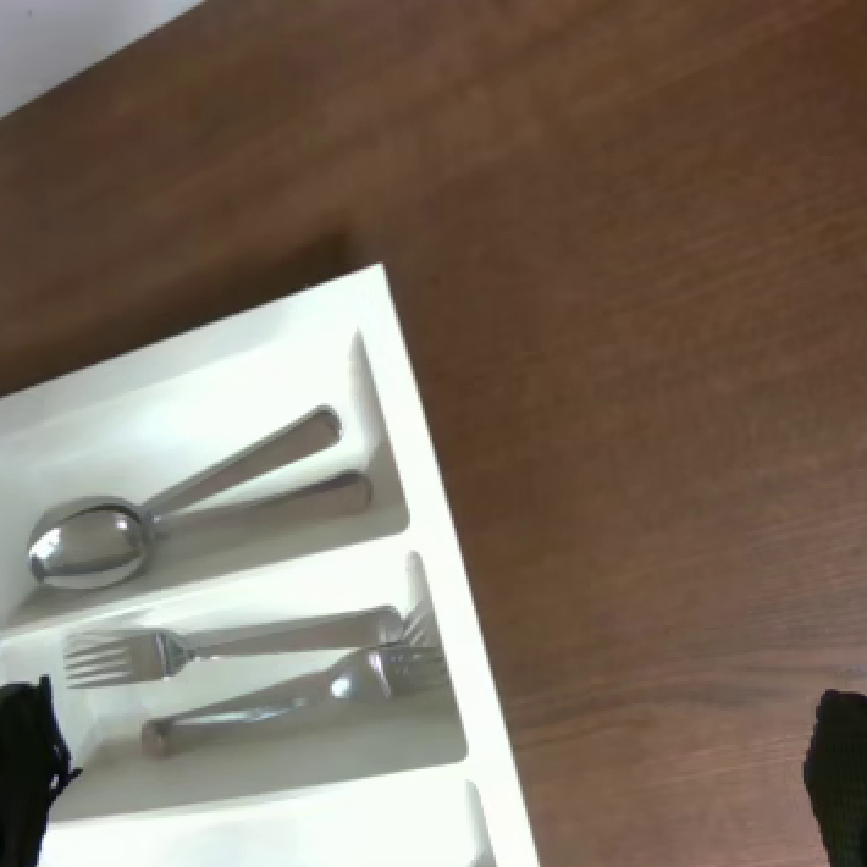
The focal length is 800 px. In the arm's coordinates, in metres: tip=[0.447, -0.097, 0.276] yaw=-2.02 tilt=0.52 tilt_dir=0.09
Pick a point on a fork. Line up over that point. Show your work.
Fork: pixel (118, 658)
Going straight down, the gripper lands at: (603, 519)
Offset right in the picture ≈ -0.259 m
Offset up in the picture ≈ -0.082 m
Picture right, in the arm's axes = (cos(yaw), sin(yaw)) = (cos(-2.02), sin(-2.02)) = (-0.434, -0.901)
Picture up, in the arm's axes = (-sin(yaw), cos(yaw)) = (0.901, -0.434)
Move = offset right × picture right + offset up × picture up = -0.259 × (-0.434, -0.901) + (-0.082) × (0.901, -0.434) = (0.039, 0.269) m
New position = tip + move = (0.447, -0.097) + (0.039, 0.269) = (0.486, 0.172) m
Length of the move = √(0.039² + 0.269²) = 0.272 m
Lined up to begin with (within 0.02 m)? 0.272 ≥ 0.02, so no
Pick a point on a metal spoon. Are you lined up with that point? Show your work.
Metal spoon: pixel (96, 536)
Going straight down, the gripper lands at: (603, 519)
Offset right in the picture ≈ -0.265 m
Offset up in the picture ≈ -0.015 m
Picture right, in the arm's axes = (cos(yaw), sin(yaw)) = (cos(-2.02), sin(-2.02)) = (-0.434, -0.901)
Picture up, in the arm's axes = (-sin(yaw), cos(yaw)) = (0.901, -0.434)
Move = offset right × picture right + offset up × picture up = -0.265 × (-0.434, -0.901) + (-0.015) × (0.901, -0.434) = (0.101, 0.245) m
New position = tip + move = (0.447, -0.097) + (0.101, 0.245) = (0.548, 0.148) m
Length of the move = √(0.101² + 0.245²) = 0.265 m
Lined up (within 0.02 m)? 0.265 ≥ 0.02, so no
